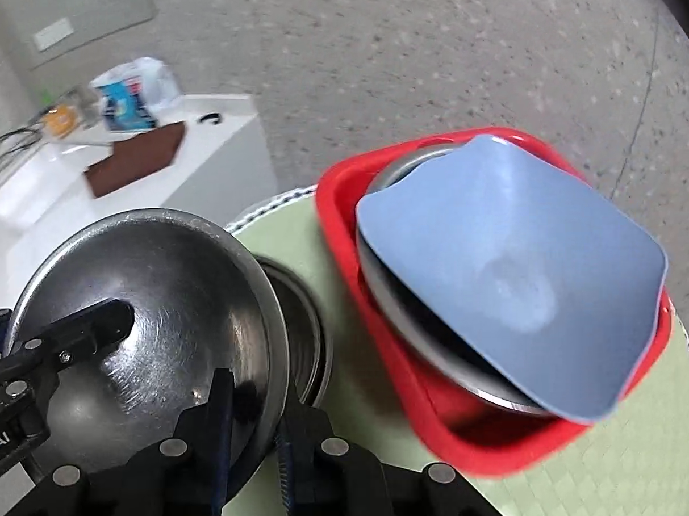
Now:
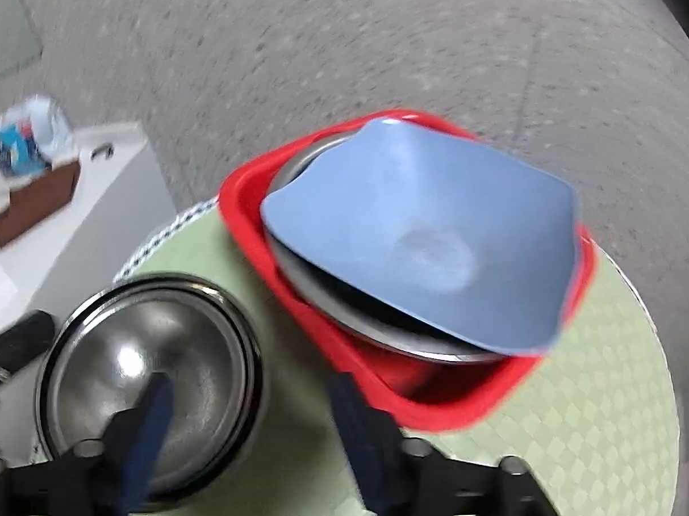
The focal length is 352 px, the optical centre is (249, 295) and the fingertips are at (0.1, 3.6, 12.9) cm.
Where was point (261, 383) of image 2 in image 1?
[319, 385]
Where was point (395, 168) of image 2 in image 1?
[495, 190]
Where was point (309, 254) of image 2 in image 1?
[393, 264]
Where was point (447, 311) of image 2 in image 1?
[512, 353]
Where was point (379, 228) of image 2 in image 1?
[469, 248]
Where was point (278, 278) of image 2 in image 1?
[359, 281]
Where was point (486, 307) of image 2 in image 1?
[553, 357]
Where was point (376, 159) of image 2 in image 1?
[477, 177]
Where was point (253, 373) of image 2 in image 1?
[315, 374]
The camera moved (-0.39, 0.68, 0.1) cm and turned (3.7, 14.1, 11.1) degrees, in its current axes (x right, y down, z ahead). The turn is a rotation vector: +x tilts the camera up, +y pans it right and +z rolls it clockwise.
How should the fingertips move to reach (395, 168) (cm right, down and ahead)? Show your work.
In image 1: (495, 190)
Lens distortion: too large to triangulate
Estimated depth: about 22.7 cm
Right of the camera: about 10.6 cm
Down from the camera: about -9.2 cm
From the fingertips = (right, down, depth) - fingertips = (10.6, -9.2, 22.7) - (0.1, 3.6, 12.9) = (10.5, -12.8, 9.8) cm
Would closing now pinch that exact spot? no
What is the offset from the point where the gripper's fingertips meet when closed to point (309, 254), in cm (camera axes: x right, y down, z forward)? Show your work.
In image 1: (393, 264)
Lens distortion: too large to triangulate
Estimated depth: about 16.6 cm
Right of the camera = (x - centre x) * depth / focal length = (309 - 249) * 16.6 / 352 = 2.8 cm
Down from the camera = (y - centre y) * depth / focal length = (254 - 295) * 16.6 / 352 = -1.9 cm
From the fingertips = (right, down, depth) - fingertips = (2.8, -1.9, 16.6) - (0.1, 3.6, 12.9) = (2.7, -5.5, 3.7) cm
Would closing now pinch that exact spot? no
